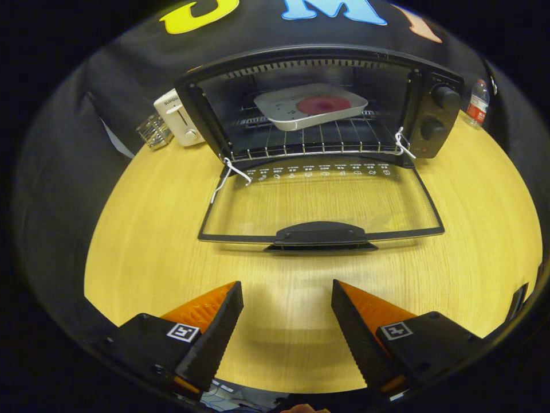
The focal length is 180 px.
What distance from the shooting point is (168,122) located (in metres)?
0.313

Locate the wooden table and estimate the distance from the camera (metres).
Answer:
(148, 241), 0.254 metres

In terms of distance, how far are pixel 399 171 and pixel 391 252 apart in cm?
14.5

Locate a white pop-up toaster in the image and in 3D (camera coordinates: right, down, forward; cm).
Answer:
[179, 117], at (-20.1, -20.8, 30.0)

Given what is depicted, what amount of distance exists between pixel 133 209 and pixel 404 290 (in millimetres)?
506

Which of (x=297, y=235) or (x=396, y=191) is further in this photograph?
(x=396, y=191)

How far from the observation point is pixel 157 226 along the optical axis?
0.876 feet

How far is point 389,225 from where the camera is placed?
0.578ft

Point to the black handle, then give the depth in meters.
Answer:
(321, 234), 0.153 meters

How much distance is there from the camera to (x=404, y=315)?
67 millimetres

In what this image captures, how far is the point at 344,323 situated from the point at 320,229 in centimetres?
9.3

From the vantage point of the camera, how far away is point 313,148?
220 mm

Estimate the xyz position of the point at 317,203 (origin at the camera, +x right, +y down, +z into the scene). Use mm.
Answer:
(51, -4, 219)

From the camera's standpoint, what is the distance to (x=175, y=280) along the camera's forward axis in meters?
0.196

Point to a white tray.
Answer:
[310,105]

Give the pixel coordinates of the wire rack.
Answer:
[319,143]

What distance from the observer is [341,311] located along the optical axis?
0.107m

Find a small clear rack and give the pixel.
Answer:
[154,130]

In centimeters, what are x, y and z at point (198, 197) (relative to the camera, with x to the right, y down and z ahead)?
(-12.4, -1.7, 28.1)

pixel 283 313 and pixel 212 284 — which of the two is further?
pixel 212 284

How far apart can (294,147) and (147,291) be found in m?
0.315

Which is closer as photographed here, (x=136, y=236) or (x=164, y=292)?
(x=164, y=292)

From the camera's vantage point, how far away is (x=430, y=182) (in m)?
0.195
